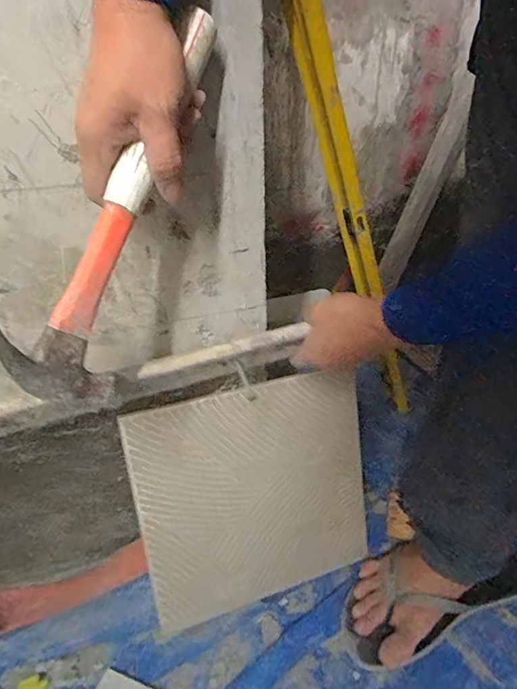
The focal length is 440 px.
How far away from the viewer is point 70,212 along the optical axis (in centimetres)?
37.9

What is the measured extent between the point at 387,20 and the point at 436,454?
2.617 feet

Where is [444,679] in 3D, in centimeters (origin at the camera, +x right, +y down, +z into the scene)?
(22.0, 39.5, 54.0)

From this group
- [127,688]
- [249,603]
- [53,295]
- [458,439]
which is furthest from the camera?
[458,439]

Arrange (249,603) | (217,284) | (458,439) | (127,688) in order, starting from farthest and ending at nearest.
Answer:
(458,439), (249,603), (127,688), (217,284)

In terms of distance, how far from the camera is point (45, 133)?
1.130 ft

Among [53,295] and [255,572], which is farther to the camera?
[255,572]

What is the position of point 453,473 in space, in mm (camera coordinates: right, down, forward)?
(288, 190, 662)

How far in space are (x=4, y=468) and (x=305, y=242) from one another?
75.7cm

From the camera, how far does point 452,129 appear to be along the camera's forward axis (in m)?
0.919

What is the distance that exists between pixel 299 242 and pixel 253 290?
1.917ft

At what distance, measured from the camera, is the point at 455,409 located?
72.2cm

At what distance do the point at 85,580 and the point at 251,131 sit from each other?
0.563 m

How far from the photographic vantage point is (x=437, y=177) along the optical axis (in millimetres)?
944

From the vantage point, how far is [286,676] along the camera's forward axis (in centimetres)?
54.4

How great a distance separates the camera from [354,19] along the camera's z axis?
0.780m

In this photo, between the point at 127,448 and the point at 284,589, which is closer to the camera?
the point at 127,448

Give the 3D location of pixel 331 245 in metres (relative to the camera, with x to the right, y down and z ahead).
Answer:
(0.168, -0.231, 1.019)

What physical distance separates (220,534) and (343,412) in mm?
219

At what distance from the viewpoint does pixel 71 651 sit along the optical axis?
55.7cm

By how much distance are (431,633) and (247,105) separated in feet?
2.090

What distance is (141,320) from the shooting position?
0.459 meters

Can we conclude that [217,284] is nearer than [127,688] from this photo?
Yes
